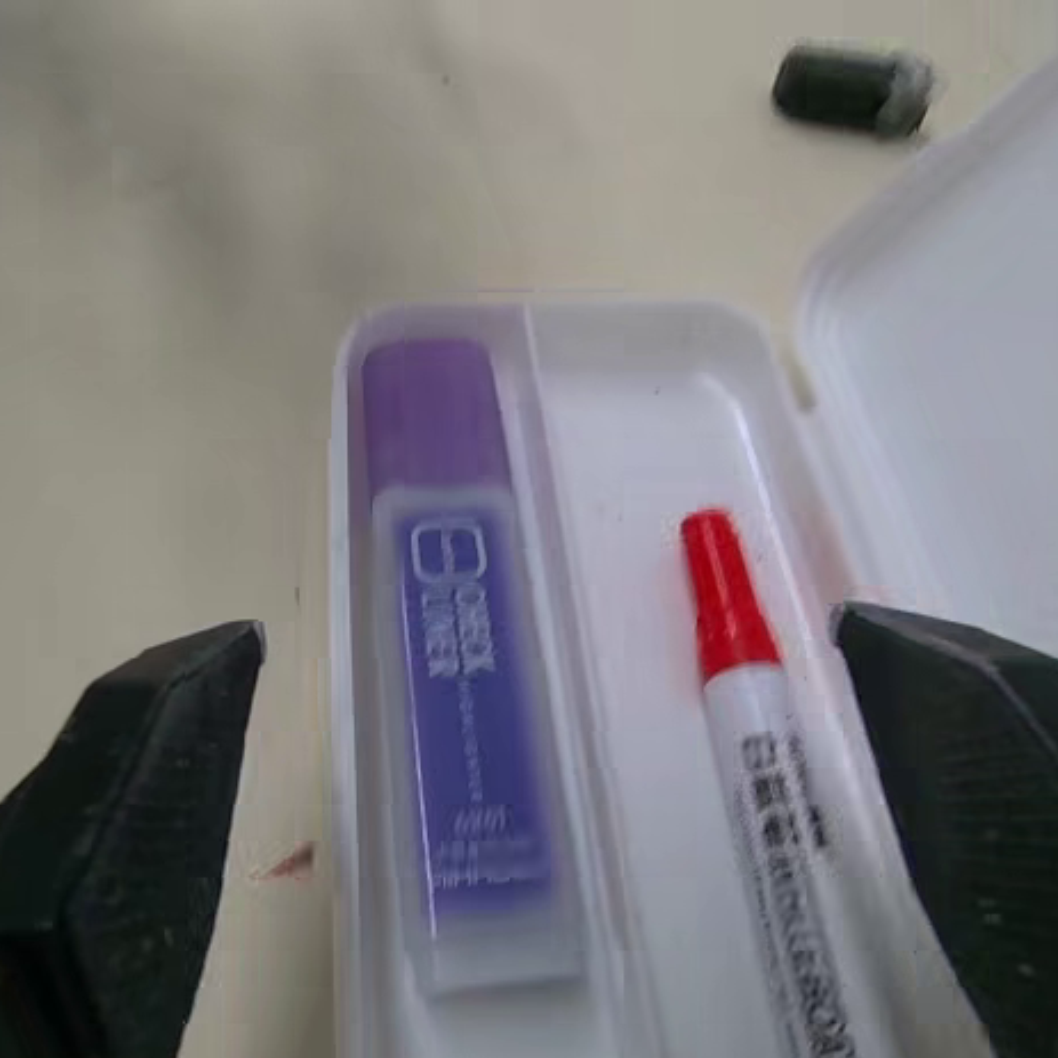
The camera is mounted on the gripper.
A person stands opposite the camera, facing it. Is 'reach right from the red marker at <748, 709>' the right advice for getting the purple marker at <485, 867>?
yes
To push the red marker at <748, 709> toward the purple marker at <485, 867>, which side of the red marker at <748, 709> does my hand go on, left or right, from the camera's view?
right
